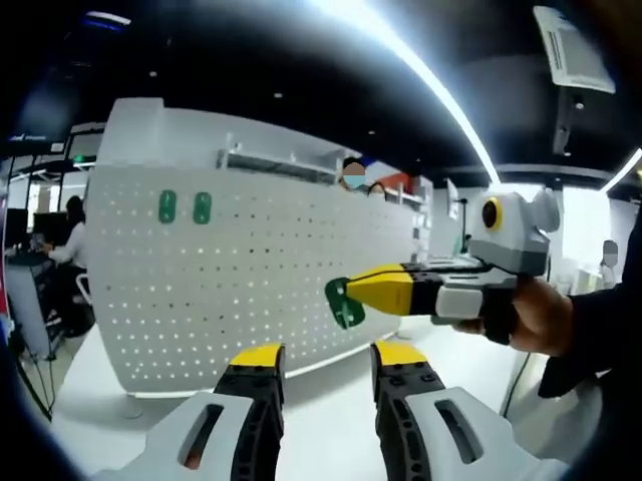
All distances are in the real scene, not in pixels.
Q1. If I drew a straight line from point (196,127) to point (267,365), how long would it be?
A1. 3042 mm

Q2. I want to know how far point (382,93) is from the camera.
A2. 2133 mm

Q3. I'm checking: point (196,127) further than 1000 mm from the camera?
A3. Yes

Q4. How far is point (173,157) from where the picture was taken?
A4. 1980 mm

